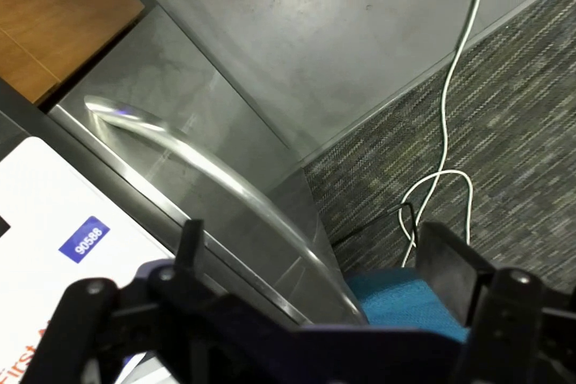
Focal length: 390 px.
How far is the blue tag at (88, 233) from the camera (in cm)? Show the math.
Actual size ~ 3.7 cm
Opposite edges: (67, 257), (101, 221)
Size in the image = sqrt((101 - 67)**2 + (257 - 221)**2) = 50 px
Distance = focal length * actual size / size in the image = 390 * 3.7 / 50 = 28.9 cm
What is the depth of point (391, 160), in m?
1.360
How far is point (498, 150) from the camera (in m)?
1.360
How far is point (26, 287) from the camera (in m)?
0.295
